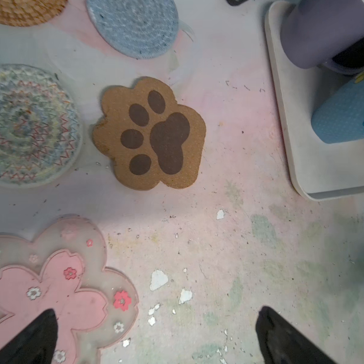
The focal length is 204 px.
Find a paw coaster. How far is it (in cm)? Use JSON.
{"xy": [149, 135], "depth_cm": 22.2}
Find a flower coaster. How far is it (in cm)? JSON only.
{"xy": [39, 293], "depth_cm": 18.0}
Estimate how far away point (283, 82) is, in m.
0.293
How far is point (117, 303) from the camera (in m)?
0.197
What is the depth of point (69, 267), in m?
0.189
